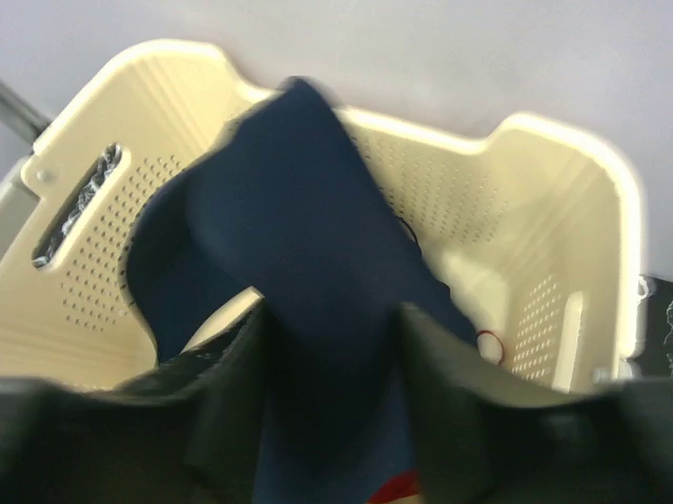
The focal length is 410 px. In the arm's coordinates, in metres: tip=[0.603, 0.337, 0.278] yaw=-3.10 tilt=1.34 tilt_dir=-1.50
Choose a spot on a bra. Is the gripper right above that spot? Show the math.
Bra: pixel (305, 242)
Spot straight below the gripper: (335, 310)
Offset right in the picture ≈ -0.007 m
Offset up in the picture ≈ 0.016 m
Picture right, in the arm's axes = (cos(yaw), sin(yaw)) = (cos(-3.10), sin(-3.10)) = (-0.999, -0.042)
Picture up, in the arm's axes = (-sin(yaw), cos(yaw)) = (0.042, -0.999)
Move = offset right · picture right + offset up · picture up = -0.007 · (-0.999, -0.042) + 0.016 · (0.042, -0.999) = (0.008, -0.016) m
Target = tip + move = (0.603, 0.337) + (0.008, -0.016) = (0.611, 0.321) m
Distance to move = √(0.008² + (-0.016)²) = 0.018 m
Lined up (within 0.02 m)? 0.018 < 0.02, so yes
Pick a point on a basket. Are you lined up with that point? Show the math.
Basket: pixel (547, 210)
Spot straight below the gripper: (335, 310)
Offset right in the picture ≈ 0.128 m
Offset up in the picture ≈ 0.103 m
Picture right, in the arm's axes = (cos(yaw), sin(yaw)) = (cos(-3.10), sin(-3.10)) = (-0.999, -0.042)
Picture up, in the arm's axes = (-sin(yaw), cos(yaw)) = (0.042, -0.999)
Move = offset right · picture right + offset up · picture up = 0.128 · (-0.999, -0.042) + 0.103 · (0.042, -0.999) = (-0.124, -0.108) m
Target = tip + move = (0.603, 0.337) + (-0.124, -0.108) = (0.479, 0.229) m
Distance to move = √((-0.124)² + (-0.108)²) = 0.164 m
Lined up (within 0.02 m)? 0.164 ≥ 0.02, so no
